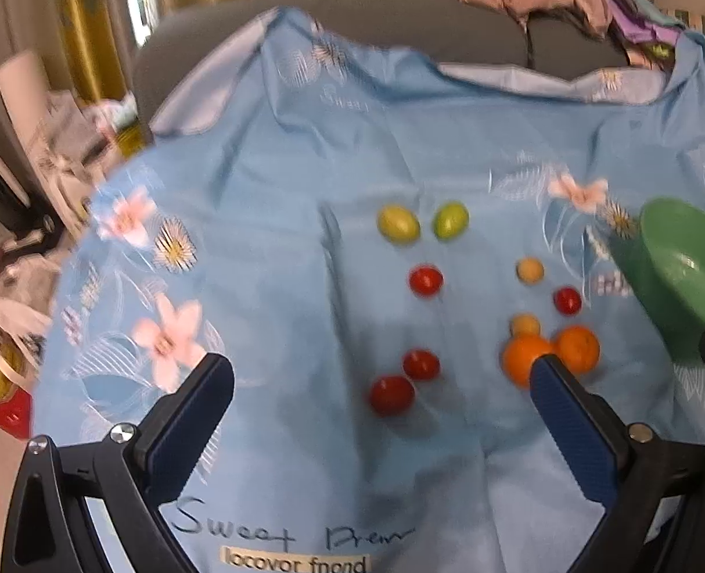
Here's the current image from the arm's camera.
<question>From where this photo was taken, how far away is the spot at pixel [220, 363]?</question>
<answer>around 4.1 inches</answer>
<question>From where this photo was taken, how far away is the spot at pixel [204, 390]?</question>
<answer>around 3.7 inches</answer>
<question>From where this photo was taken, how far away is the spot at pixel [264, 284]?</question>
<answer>around 12.8 inches</answer>
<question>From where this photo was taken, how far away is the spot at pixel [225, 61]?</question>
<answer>around 18.6 inches</answer>
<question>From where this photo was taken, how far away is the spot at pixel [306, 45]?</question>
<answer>around 19.2 inches</answer>
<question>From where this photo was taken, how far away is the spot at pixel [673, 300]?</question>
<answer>around 8.3 inches</answer>
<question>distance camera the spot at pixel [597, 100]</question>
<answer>around 20.5 inches</answer>
